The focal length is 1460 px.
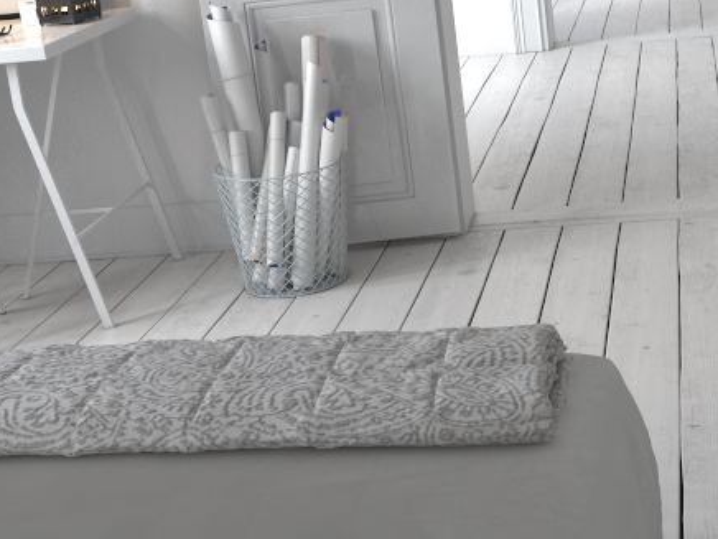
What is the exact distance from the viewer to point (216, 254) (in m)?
4.55

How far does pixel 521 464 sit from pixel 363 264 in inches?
102

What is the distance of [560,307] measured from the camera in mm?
3709

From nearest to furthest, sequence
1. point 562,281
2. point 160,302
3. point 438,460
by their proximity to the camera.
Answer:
point 438,460 < point 562,281 < point 160,302

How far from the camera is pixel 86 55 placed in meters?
4.48

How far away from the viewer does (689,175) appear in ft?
15.4

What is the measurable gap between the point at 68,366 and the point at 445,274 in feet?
7.15

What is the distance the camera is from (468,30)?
727 centimetres

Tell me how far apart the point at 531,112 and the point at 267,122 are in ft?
6.44

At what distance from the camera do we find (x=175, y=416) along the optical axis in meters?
1.81

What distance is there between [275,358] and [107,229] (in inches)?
110

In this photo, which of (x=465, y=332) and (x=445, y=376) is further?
(x=465, y=332)

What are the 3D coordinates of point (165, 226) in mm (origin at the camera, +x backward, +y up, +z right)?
(-4527, 134, -581)

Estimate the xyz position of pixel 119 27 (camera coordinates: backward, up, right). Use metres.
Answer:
(-4.43, 0.73, -0.72)

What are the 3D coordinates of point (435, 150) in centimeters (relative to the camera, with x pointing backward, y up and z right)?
(-429, 35, 22)

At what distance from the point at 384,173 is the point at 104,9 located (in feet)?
3.21

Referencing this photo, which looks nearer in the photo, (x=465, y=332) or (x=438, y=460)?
(x=438, y=460)

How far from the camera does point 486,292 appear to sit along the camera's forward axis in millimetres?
3891

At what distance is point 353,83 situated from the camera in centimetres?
424

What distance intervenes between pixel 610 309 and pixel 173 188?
1.52m

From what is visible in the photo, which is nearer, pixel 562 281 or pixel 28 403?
pixel 28 403

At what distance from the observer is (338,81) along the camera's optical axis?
4.24 metres

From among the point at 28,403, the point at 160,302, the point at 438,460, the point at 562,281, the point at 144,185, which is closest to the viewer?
the point at 438,460
